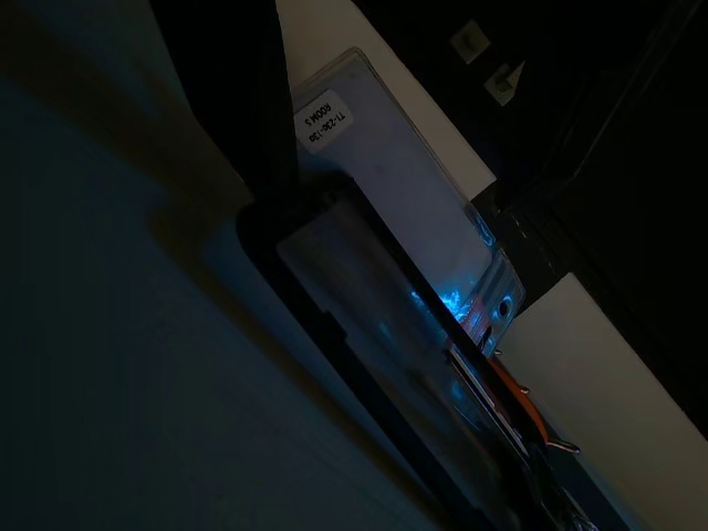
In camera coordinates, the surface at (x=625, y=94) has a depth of 7 cm.
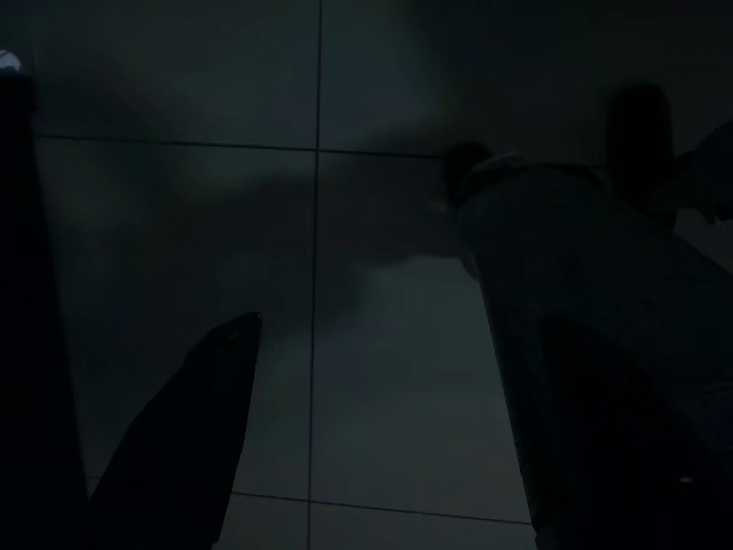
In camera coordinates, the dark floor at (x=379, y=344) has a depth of 60 cm.
